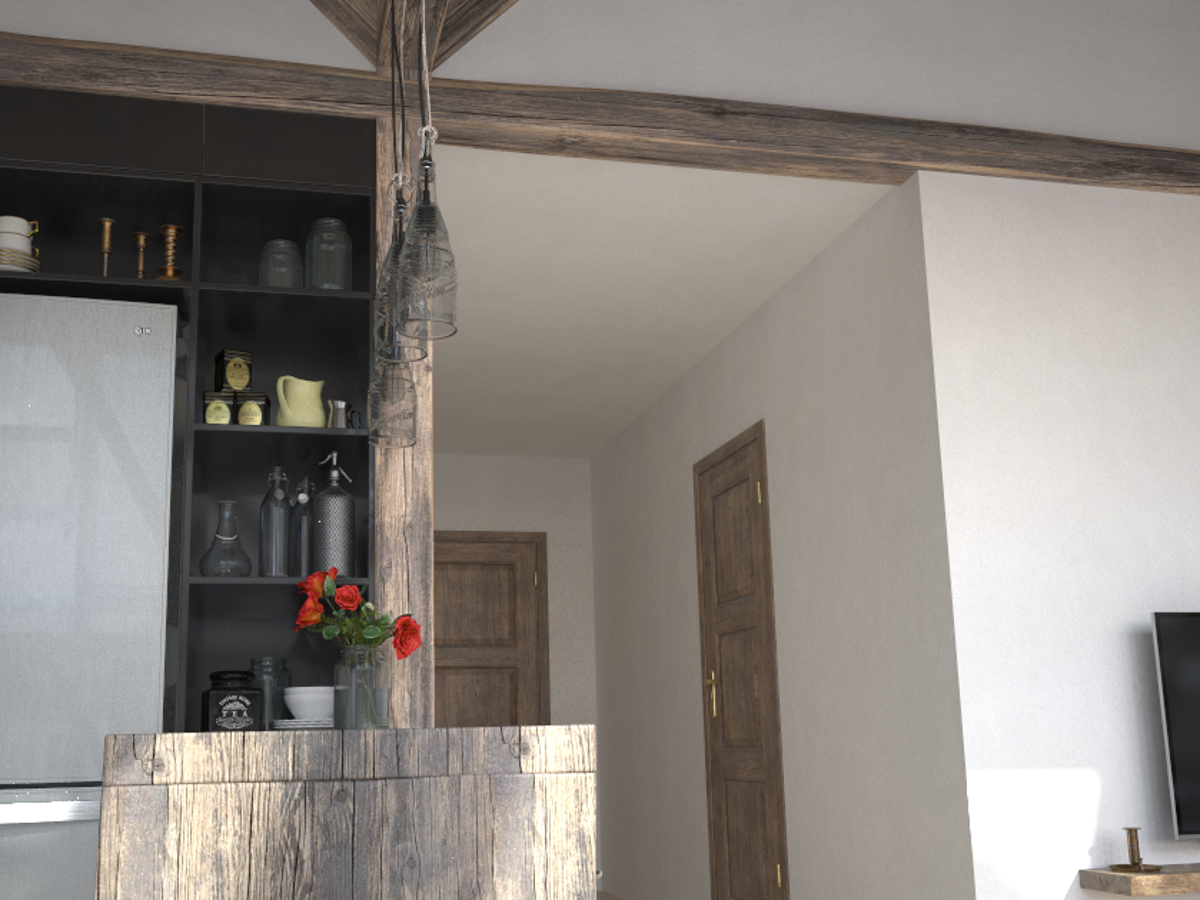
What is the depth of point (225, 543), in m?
3.227
